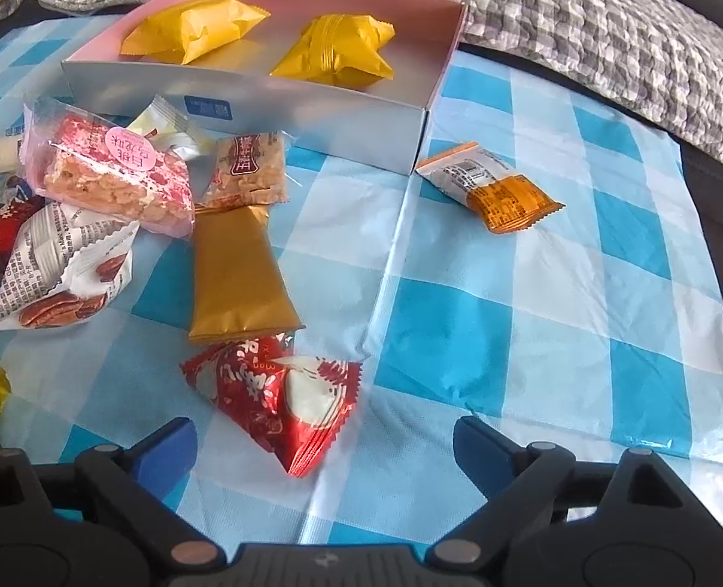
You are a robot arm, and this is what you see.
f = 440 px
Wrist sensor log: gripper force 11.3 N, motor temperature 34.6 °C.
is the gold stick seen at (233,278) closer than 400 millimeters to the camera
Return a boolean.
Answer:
true
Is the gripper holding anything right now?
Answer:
No, its jaws are open and there is nothing gripped between them.
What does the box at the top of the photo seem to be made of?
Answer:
Thin cardboard
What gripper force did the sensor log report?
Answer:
The log reported a gripper force of 11.3 N.
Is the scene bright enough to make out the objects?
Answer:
Yes, the scene is well lit and the objects are easy to make out.
